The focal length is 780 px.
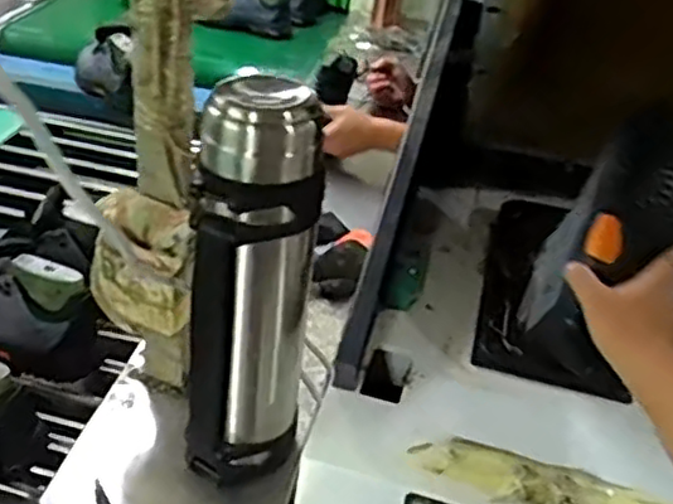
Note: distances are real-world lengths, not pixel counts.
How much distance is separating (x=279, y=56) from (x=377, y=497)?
1.772 m

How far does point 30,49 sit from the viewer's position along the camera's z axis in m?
2.022

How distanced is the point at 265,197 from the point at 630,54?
1.504ft

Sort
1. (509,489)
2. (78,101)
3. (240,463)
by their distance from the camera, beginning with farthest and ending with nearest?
(78,101)
(240,463)
(509,489)

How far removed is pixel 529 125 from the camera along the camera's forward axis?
3.408 ft

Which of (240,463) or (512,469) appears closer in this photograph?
(512,469)

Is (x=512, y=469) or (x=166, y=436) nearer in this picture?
(x=512, y=469)

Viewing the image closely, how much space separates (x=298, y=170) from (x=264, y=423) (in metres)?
0.293

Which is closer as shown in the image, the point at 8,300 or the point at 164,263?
the point at 164,263

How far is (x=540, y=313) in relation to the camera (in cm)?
79.7

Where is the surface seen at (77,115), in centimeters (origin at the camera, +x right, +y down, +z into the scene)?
(-58.9, -30.9, 172.9)

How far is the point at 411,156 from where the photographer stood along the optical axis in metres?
0.872

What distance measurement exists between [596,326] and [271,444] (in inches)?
13.58

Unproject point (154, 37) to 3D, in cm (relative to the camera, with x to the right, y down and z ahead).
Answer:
(-16.4, -19.1, 69.0)

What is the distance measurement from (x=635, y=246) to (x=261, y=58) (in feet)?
5.445

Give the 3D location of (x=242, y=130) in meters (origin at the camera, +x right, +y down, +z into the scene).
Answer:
(-0.077, -0.097, 0.627)

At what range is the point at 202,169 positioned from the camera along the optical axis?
653 millimetres

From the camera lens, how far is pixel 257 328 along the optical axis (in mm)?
749

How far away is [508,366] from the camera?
2.606 feet

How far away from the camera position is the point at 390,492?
65.8 cm

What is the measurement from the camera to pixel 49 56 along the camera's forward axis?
1.971 m

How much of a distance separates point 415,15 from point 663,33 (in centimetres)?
164.2

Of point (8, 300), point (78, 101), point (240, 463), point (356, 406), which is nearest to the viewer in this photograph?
point (356, 406)
